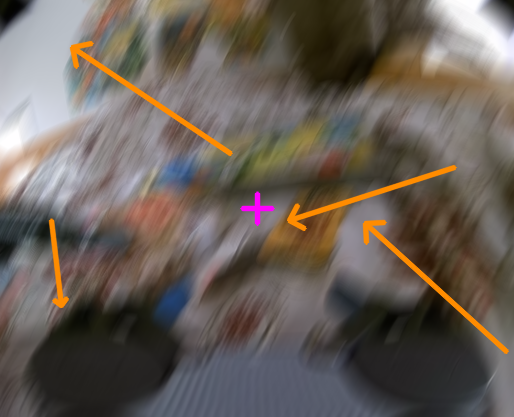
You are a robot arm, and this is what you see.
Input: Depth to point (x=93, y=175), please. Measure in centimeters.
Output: 52.2 cm
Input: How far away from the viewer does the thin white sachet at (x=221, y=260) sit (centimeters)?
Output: 22.2 cm
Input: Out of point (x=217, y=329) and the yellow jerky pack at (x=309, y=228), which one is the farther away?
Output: The yellow jerky pack at (x=309, y=228)
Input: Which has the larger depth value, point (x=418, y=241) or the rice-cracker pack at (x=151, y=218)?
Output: The rice-cracker pack at (x=151, y=218)
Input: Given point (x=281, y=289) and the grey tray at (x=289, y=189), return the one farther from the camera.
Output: The grey tray at (x=289, y=189)
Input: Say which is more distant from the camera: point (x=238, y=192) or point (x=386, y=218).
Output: Point (x=238, y=192)
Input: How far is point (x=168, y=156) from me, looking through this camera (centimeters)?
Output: 53.8 cm
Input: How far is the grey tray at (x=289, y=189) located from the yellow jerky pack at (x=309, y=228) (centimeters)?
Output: 7.8 cm
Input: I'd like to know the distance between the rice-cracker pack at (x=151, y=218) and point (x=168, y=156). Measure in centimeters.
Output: 34.2 cm
